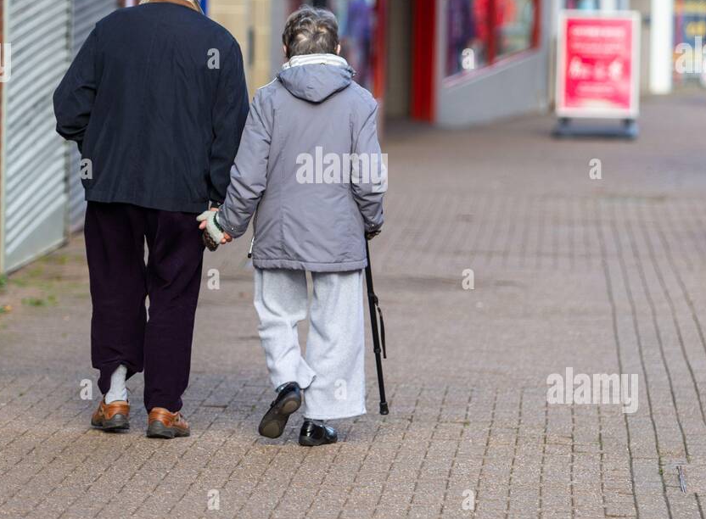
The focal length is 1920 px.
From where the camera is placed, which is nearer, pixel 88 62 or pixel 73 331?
pixel 88 62

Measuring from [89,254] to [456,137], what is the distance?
53.3 ft

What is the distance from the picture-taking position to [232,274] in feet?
39.0

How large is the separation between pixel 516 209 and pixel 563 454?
28.7 feet

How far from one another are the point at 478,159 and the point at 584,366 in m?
11.3

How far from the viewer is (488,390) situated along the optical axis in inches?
322

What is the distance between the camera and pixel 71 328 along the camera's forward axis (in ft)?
31.4

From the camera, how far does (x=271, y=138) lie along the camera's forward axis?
674 cm

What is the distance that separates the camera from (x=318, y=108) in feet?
22.2

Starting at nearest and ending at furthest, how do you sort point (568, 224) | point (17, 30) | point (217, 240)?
1. point (217, 240)
2. point (17, 30)
3. point (568, 224)

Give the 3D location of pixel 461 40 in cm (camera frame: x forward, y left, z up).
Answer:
(2624, -148, 300)

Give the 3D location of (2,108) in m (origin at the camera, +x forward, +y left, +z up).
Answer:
(10.87, 1.99, 0.85)

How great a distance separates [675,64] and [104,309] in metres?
29.7

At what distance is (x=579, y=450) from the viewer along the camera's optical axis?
6963 mm

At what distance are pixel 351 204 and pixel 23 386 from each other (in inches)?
76.7

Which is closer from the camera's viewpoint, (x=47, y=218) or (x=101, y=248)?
(x=101, y=248)

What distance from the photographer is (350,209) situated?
6.78 meters

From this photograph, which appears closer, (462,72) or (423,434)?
(423,434)

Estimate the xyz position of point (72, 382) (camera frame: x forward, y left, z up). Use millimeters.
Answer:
(8088, 1180, -519)

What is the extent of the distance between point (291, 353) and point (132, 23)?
4.26ft

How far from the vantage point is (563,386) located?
826cm

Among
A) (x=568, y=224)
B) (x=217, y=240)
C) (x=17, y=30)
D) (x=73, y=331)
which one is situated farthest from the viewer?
(x=568, y=224)

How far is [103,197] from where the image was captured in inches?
266
